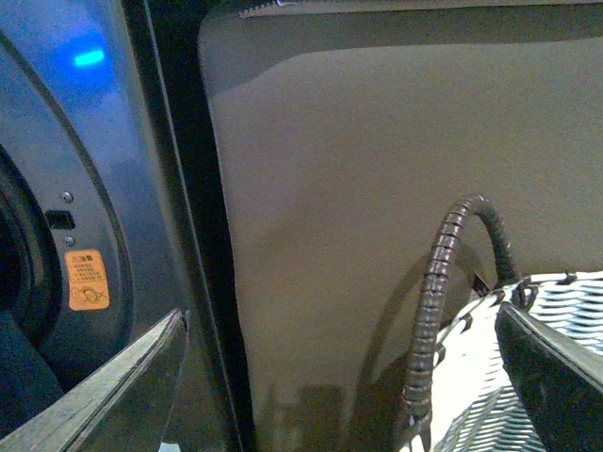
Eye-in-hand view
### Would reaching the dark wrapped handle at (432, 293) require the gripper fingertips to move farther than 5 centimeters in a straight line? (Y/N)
Y

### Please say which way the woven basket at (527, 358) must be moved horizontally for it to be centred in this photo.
left

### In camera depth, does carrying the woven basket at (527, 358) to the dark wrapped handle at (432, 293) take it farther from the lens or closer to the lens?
farther

